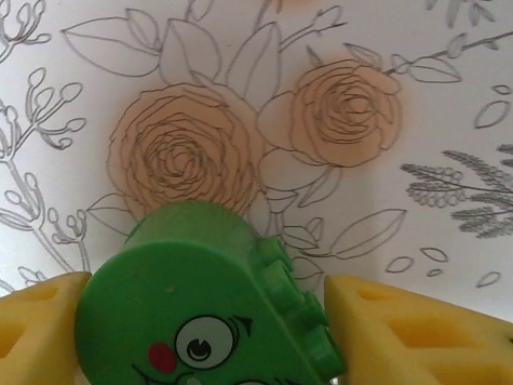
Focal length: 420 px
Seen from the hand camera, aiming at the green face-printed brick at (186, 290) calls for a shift up.
